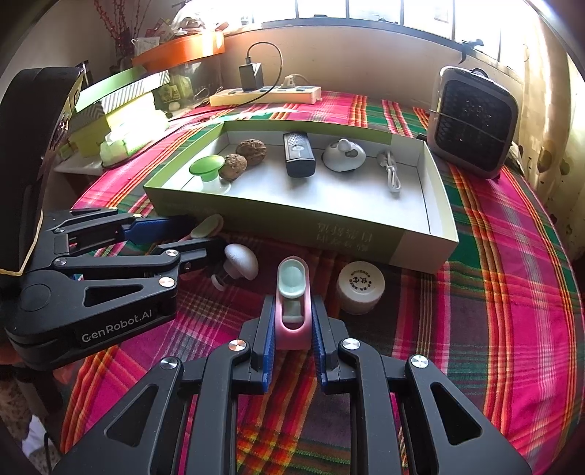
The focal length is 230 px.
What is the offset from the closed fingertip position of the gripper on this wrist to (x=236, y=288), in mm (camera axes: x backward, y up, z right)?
(-11, 9, -36)

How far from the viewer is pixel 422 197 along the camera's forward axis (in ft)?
0.599

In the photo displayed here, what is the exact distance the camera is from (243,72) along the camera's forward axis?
0.380m

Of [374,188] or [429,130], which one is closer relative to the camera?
[374,188]

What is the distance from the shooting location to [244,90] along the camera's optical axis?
0.422 m

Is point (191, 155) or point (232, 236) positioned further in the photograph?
point (191, 155)

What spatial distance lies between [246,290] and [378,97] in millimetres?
594

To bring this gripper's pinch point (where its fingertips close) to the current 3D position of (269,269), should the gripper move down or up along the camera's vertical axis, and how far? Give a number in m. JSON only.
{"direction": "up", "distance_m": 0.021}

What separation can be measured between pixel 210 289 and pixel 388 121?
1.244 feet

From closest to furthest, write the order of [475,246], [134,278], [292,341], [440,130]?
[134,278] → [292,341] → [475,246] → [440,130]

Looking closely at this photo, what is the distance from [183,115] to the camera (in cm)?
43.5

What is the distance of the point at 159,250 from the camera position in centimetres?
10.9

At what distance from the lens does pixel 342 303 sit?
0.121m

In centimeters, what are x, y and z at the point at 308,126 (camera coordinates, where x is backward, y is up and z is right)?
(-22.4, 13.2, 1.9)

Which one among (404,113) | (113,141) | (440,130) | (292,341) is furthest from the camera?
(404,113)

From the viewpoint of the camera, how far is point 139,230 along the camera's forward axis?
13.1cm

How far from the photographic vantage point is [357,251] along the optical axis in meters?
0.140

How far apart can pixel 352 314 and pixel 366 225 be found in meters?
0.052

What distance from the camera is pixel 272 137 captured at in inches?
9.73

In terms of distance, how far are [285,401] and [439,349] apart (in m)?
0.093

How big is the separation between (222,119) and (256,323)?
38.8 centimetres

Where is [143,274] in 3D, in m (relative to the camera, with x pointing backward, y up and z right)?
(-0.089, -0.014, -0.069)

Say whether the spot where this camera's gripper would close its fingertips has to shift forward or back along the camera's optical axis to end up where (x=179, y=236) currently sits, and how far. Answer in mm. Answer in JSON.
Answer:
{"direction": "forward", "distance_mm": 32}

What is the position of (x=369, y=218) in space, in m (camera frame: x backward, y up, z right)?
(-0.170, 0.021, 0.062)

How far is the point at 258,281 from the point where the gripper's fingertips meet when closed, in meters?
0.029

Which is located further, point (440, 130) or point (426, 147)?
point (440, 130)

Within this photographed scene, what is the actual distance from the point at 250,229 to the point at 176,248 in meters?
0.056
